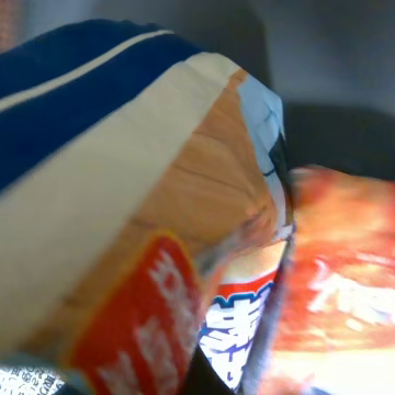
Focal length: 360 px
depth at the surface at (369, 105): 14 cm
depth of the surface at (325, 160): 15 cm
the surface at (334, 161) observed depth: 15 cm
distance camera to the surface at (332, 33): 13 cm
depth at the surface at (310, 113): 14 cm
